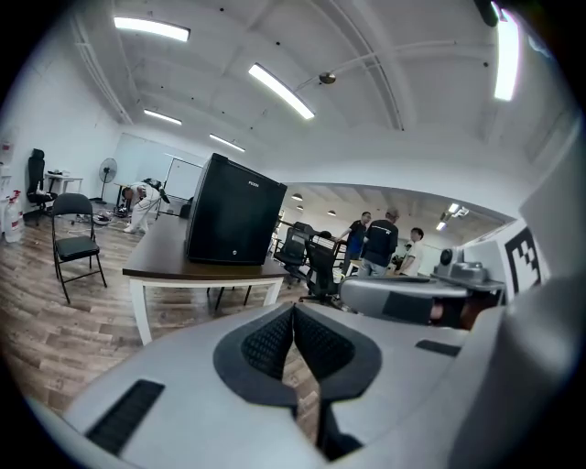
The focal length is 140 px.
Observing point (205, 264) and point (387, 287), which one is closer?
point (387, 287)

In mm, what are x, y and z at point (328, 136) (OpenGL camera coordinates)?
(920, 2600, -3200)

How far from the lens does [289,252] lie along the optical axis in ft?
9.186

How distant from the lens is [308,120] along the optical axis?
3.103 metres

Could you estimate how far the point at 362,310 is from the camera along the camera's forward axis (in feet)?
0.316

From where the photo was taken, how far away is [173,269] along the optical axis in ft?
1.437

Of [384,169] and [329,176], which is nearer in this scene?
[384,169]

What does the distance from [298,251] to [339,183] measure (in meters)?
1.754

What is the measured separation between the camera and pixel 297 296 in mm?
2132

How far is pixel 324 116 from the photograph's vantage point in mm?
2772

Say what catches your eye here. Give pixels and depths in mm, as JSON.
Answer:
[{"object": "black fridge", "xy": [233, 213], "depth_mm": 614}]

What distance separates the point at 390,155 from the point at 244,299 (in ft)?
11.359

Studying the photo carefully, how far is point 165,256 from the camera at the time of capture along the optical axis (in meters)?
0.495

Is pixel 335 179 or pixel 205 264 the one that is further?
pixel 335 179

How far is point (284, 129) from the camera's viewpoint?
3.813 m

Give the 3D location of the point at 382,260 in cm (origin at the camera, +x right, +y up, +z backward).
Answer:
(121.9, -36.4, -170.7)

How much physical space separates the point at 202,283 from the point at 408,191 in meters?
2.959

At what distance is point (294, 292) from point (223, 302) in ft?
3.841
